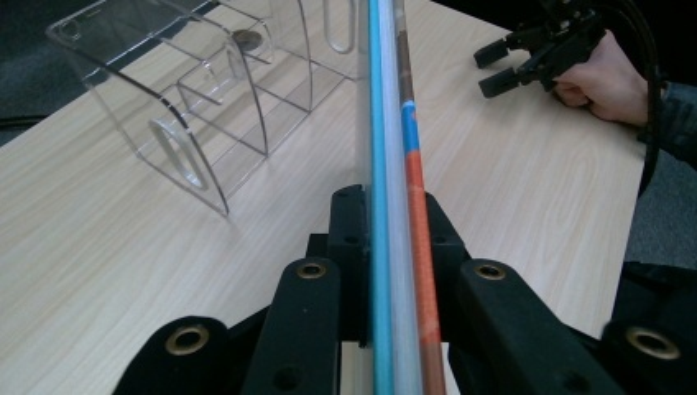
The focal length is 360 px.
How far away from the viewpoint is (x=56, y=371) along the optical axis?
0.27 m

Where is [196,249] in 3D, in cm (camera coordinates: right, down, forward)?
(-14.0, 4.8, 32.8)

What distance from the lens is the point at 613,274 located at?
1.100 feet

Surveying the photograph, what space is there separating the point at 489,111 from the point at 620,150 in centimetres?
15.8

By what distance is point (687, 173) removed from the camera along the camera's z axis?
4.131ft

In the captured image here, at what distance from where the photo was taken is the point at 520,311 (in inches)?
2.40

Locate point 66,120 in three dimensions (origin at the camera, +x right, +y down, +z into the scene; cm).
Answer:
(-32.0, -8.7, 40.1)

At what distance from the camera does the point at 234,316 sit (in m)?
0.30

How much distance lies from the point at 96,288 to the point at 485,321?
1.142ft

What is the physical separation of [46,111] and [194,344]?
62.09 inches

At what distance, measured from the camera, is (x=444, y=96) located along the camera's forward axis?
45.3cm

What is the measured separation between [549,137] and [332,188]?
27.0cm

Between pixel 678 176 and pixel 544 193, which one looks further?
pixel 678 176

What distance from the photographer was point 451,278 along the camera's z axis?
0.08 metres

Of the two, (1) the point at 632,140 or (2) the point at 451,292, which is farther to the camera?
(1) the point at 632,140

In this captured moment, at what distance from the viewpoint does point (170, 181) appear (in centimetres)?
36.5

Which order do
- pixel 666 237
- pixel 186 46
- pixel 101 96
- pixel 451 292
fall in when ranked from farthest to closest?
pixel 666 237
pixel 186 46
pixel 101 96
pixel 451 292

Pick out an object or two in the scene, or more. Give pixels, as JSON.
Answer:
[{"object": "clear acrylic organiser", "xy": [206, 99]}]
